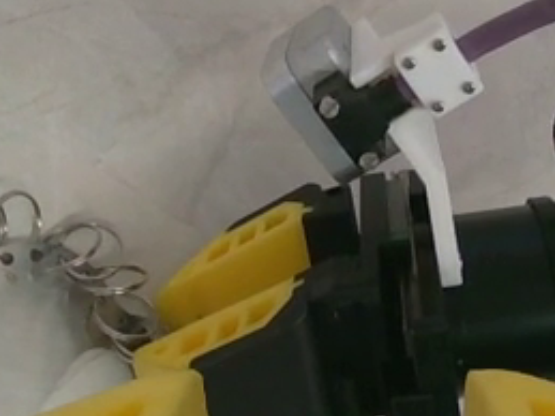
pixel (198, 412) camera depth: 3.7 inches.
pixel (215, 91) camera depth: 13.8 inches.
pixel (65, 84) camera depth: 12.3 inches.
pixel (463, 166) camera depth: 16.6 inches.
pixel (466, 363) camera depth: 9.7 inches.
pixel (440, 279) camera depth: 9.3 inches.
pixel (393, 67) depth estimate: 8.4 inches.
